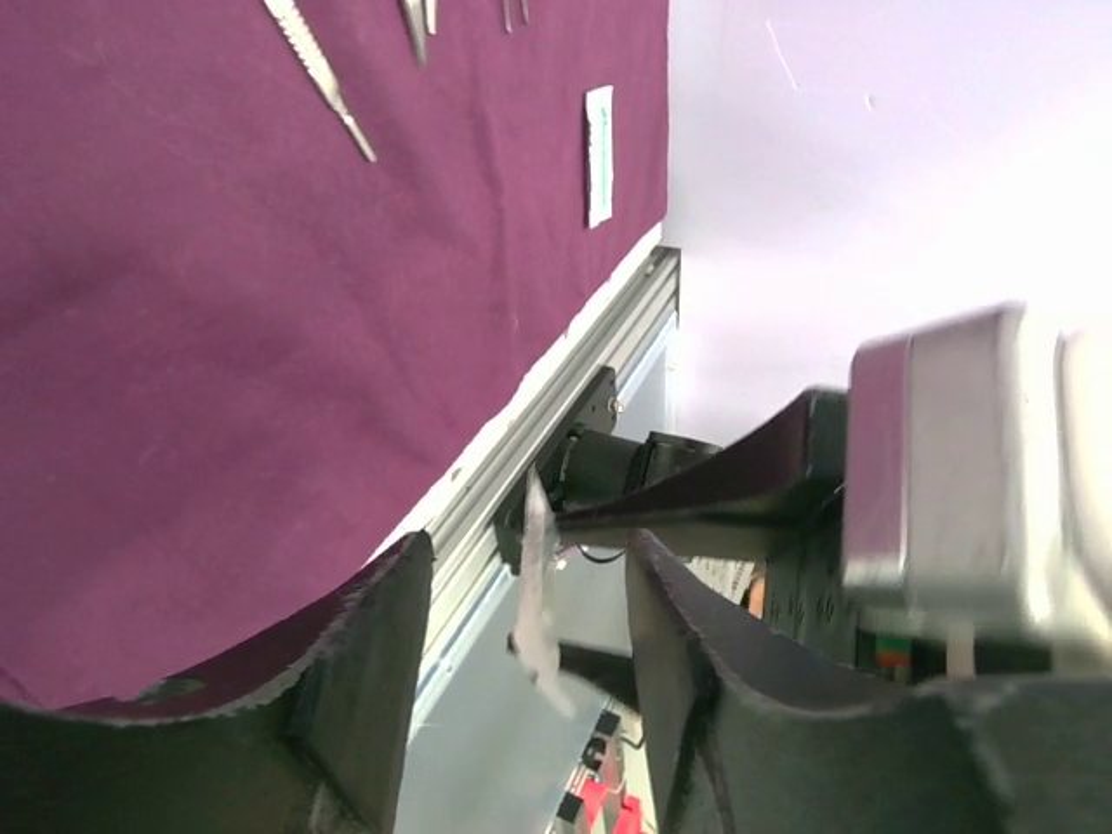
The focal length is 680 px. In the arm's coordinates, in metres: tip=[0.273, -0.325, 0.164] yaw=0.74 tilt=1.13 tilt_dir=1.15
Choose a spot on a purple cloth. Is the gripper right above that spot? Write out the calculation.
Purple cloth: at (264, 329)
Where the gripper would land: (105, 399)
Gap right in the image ~ 0.063 m
Gap up in the image ~ 0.004 m
Image right, in the arm's axes = (cos(yaw), sin(yaw)) = (cos(0.74), sin(0.74)) = (0.738, 0.674)
Image up, in the arm's axes = (-sin(yaw), cos(yaw)) = (-0.674, 0.738)
Move = gap right * image right + gap up * image up = 0.063 * (0.738, 0.674) + 0.004 * (-0.674, 0.738) = (0.044, 0.045) m
Goal = tip + move = (0.273, -0.325) + (0.044, 0.045) = (0.317, -0.280) m
Distance to move = sqrt(0.044**2 + 0.045**2) = 0.063 m
Lined up (within 0.02 m)? 0.063 >= 0.02, so no
